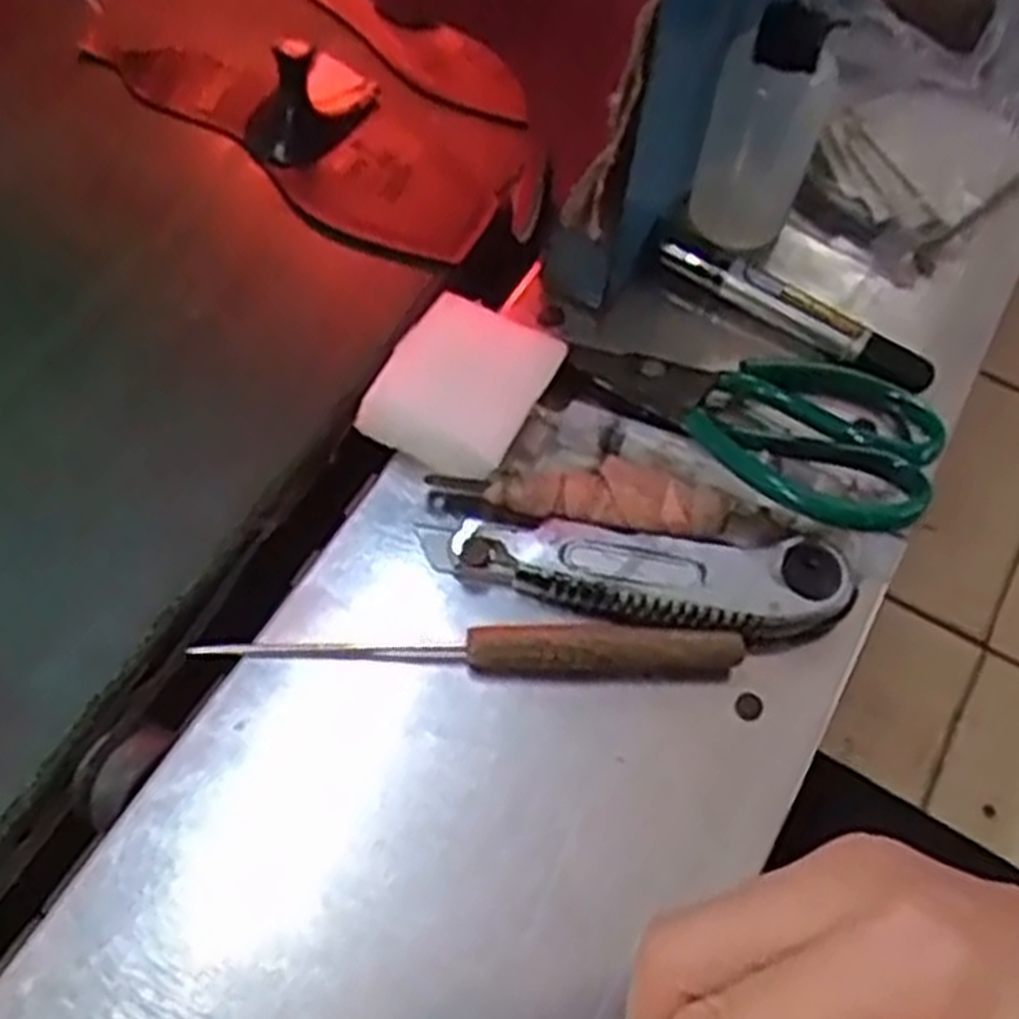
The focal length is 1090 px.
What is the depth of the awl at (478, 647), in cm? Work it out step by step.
Edge pixels: (191, 647), (744, 647)
True span across the view: about 20.4 cm
Span in pixels = 744 - 191 = 553 px
Distance = focal length * true span / span in pixels = 1090 * 20.4 / 553 = 40.2 cm
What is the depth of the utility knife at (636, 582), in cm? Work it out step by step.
Edge pixels: (426, 559), (856, 585)
True span across the view: about 16.6 cm
Span in pixels = sqrt((856 - 426)^2 + (585 - 559)^2) = 431 px
Distance = focal length * true span / span in pixels = 1090 * 16.6 / 431 = 42.0 cm
